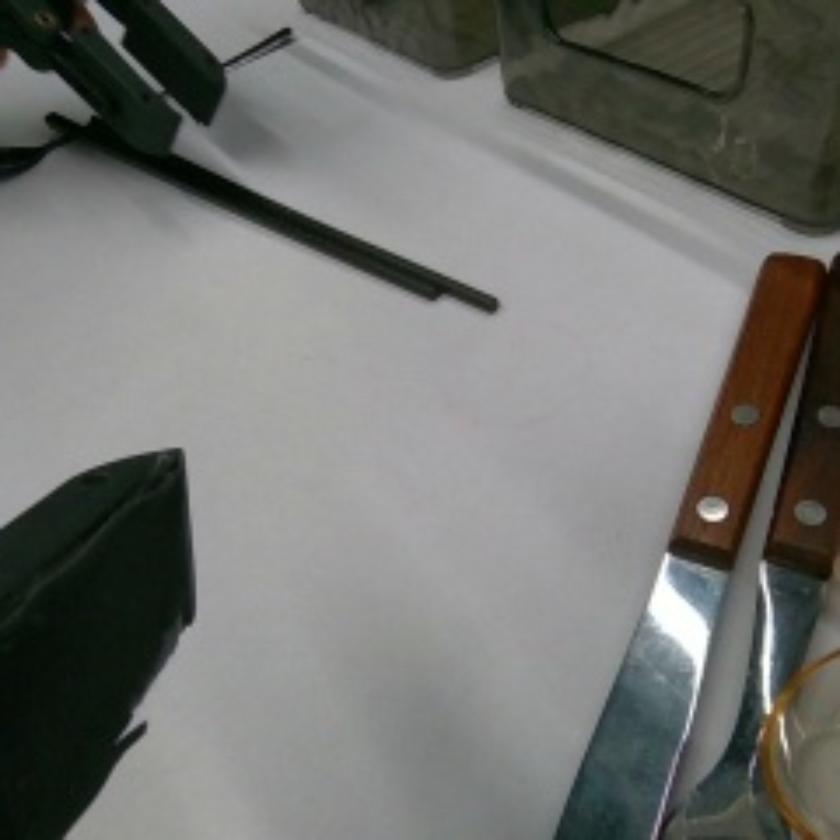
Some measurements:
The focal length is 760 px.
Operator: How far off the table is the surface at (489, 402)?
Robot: Around 0 mm.
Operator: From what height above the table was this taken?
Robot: Around 140 mm.
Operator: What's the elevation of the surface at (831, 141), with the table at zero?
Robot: Around 29 mm.
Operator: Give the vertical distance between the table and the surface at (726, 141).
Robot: Around 19 mm.
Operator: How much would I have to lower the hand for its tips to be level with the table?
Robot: Around 52 mm.
